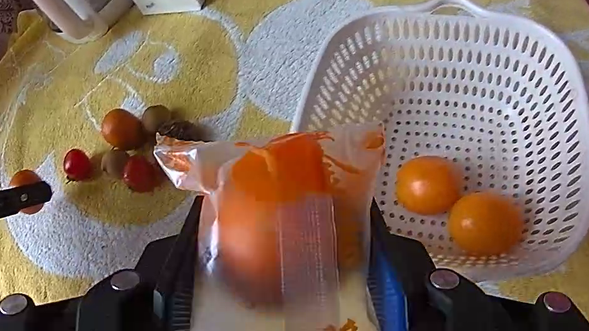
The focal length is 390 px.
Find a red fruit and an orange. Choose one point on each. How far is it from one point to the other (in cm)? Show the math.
Red fruit: pixel (144, 176), depth ≈ 29.7 cm
Orange: pixel (427, 185), depth ≈ 20.9 cm
Gap in the image plane ≈ 19.5 cm
Depth gap = 29.7 − 20.9 = 8.8 cm
Straight-line distance = √(gap in the image plane² + depth gap²) = √(19.5² + 8.8²) = 21.4 cm
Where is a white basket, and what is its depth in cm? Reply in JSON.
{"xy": [487, 91], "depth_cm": 25.0}
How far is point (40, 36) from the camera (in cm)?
52.2
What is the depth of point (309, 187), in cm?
9.9
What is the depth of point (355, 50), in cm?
25.8
